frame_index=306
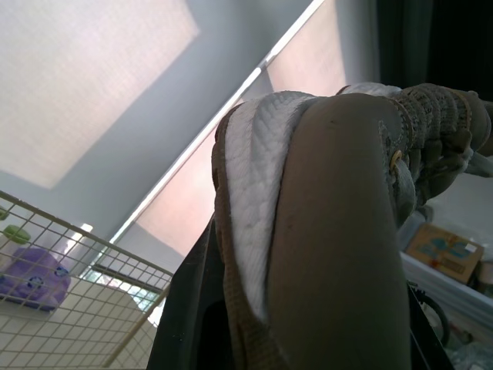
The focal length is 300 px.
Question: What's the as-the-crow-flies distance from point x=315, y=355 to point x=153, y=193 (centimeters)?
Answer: 114.2 cm

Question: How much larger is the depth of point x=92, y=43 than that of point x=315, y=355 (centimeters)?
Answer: 72.7 cm

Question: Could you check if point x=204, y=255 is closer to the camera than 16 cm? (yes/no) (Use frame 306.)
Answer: Yes

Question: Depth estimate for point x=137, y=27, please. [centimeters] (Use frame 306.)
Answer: 85.4 cm

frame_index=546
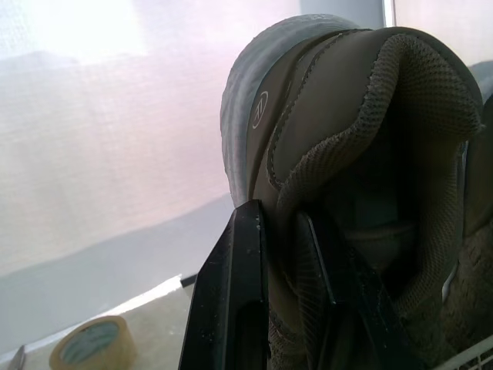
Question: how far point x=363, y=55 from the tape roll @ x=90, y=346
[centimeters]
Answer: 49.0 cm

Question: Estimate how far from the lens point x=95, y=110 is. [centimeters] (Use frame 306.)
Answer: 86.6 cm

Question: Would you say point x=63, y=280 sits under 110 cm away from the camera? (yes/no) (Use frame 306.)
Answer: Yes

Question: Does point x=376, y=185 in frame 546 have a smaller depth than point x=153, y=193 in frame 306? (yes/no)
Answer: Yes

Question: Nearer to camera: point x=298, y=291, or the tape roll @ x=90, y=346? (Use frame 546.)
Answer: Point x=298, y=291

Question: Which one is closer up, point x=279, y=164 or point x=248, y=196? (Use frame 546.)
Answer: Point x=279, y=164

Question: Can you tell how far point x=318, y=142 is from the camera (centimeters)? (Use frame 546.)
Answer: 6.9 cm

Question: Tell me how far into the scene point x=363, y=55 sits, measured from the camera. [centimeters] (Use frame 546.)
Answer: 6.8 cm

